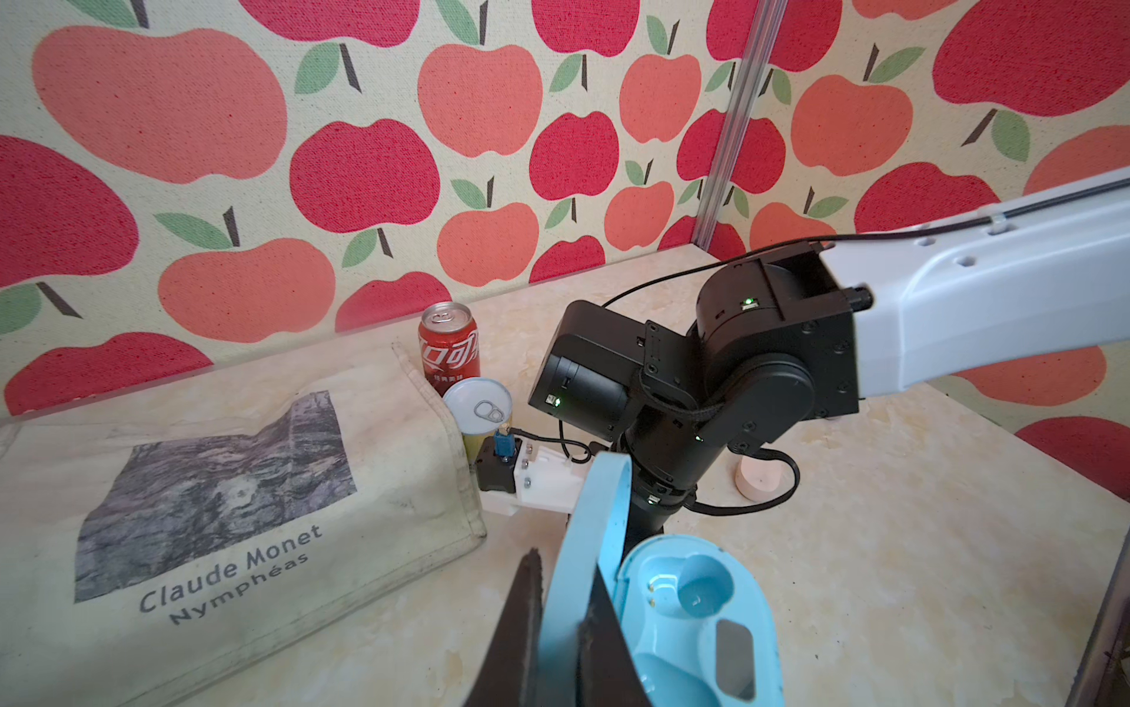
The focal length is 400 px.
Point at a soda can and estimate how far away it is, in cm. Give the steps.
Location: (449, 330)
Endpoints: (421, 351), (477, 344)
Size in pixels = sqrt((477 - 421)^2 + (351 - 344)^2) = 56 px
Actual size: about 6.0 cm
Distance from the camera = focal length * actual size / size in pixels = 400 * 6.0 / 56 = 42.9 cm
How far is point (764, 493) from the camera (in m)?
0.414
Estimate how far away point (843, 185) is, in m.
0.690
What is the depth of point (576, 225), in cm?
75.8
